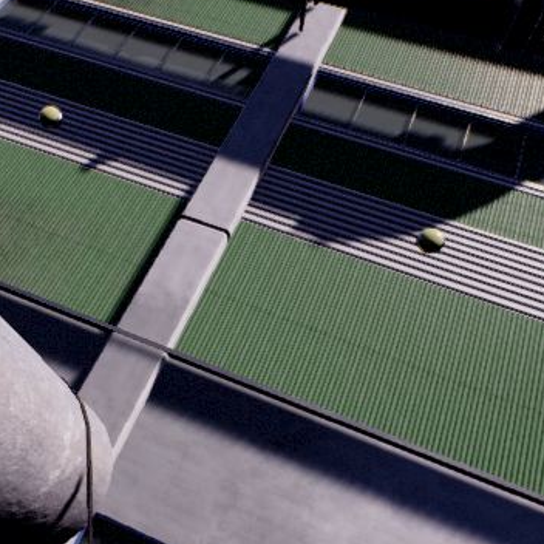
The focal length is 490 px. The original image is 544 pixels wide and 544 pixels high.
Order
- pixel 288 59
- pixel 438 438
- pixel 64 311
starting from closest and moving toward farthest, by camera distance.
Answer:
pixel 438 438 → pixel 64 311 → pixel 288 59

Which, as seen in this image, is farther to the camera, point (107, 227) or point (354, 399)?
point (107, 227)

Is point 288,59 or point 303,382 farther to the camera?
point 288,59

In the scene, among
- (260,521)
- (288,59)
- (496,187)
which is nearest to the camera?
(260,521)

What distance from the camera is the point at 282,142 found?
34.4 ft

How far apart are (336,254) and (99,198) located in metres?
4.61

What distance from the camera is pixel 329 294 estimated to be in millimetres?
8669

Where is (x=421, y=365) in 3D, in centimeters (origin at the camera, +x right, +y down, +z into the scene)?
(240, 155, 806)

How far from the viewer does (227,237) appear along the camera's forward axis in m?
9.11

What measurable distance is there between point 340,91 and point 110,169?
5.35 m

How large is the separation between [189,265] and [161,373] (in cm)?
196

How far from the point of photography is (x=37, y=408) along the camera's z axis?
3915 millimetres

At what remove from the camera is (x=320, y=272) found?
8888 millimetres

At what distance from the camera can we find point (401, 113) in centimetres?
1127

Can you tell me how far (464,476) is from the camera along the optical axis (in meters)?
7.17

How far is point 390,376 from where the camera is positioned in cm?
793

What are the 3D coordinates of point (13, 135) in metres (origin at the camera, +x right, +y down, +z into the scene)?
(-5.38, -2.78, 10.26)

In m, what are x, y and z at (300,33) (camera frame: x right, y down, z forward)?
(0.60, -5.38, 11.99)

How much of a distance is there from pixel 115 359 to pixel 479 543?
19.5 feet

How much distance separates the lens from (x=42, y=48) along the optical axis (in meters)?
11.7

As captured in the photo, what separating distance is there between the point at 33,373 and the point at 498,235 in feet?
27.6

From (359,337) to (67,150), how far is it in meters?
6.89

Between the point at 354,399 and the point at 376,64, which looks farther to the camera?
the point at 376,64
